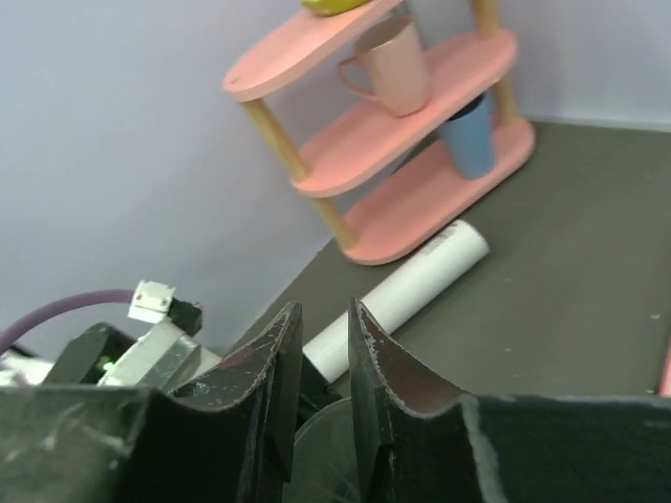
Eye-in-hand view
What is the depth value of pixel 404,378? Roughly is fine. Approx. 8 centimetres.
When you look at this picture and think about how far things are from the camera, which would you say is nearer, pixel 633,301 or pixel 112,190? Pixel 633,301.
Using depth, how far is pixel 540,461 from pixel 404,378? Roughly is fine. Approx. 5 centimetres.
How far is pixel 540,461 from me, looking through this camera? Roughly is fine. Approx. 3 centimetres.
